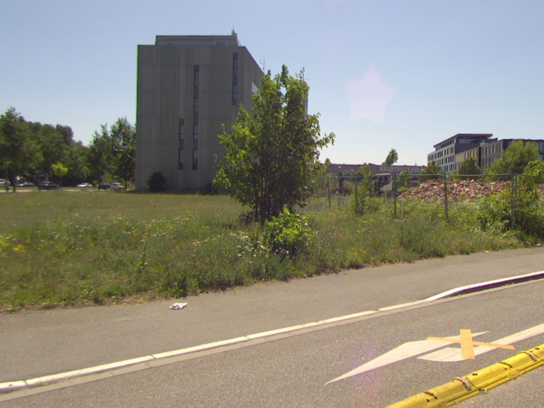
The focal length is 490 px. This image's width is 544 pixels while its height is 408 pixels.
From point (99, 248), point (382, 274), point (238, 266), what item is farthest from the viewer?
point (99, 248)

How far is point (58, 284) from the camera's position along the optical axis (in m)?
6.87

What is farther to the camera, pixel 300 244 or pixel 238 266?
pixel 300 244

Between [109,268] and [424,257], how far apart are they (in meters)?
6.20

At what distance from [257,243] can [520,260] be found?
5609 millimetres

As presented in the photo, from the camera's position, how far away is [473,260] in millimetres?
9998

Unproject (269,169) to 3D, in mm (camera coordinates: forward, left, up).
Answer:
(17784, 72, 1199)

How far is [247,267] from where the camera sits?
8.15 metres

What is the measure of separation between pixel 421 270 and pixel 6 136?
6647 cm

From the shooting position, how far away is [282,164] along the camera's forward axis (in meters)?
17.0

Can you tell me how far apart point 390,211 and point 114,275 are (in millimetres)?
14645

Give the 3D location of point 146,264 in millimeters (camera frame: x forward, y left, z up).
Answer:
(8184, 1972, -921)

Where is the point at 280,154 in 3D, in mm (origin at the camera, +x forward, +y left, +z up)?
(16284, -313, 1552)

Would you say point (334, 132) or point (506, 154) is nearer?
point (334, 132)

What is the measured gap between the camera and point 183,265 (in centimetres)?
767

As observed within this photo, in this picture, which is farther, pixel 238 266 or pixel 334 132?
pixel 334 132

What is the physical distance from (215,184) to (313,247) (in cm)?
783

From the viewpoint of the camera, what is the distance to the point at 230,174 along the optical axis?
55.0ft

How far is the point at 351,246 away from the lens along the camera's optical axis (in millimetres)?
9895

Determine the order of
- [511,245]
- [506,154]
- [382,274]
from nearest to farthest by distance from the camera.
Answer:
1. [382,274]
2. [511,245]
3. [506,154]

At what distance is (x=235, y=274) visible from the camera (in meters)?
7.77

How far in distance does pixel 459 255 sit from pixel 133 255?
6810 millimetres

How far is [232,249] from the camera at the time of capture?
8202 mm
